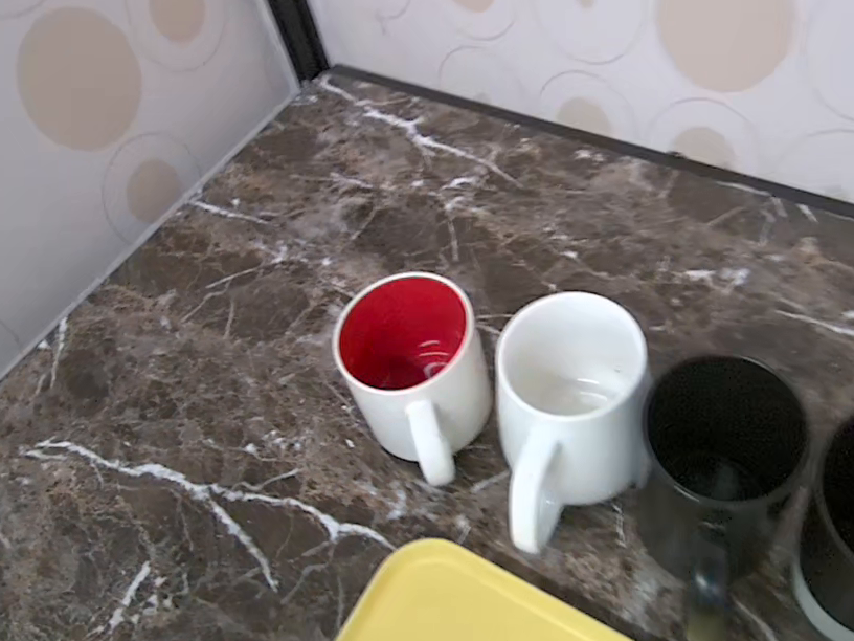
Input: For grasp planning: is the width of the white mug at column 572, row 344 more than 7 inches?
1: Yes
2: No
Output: 2
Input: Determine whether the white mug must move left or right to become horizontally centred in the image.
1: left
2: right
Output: 1
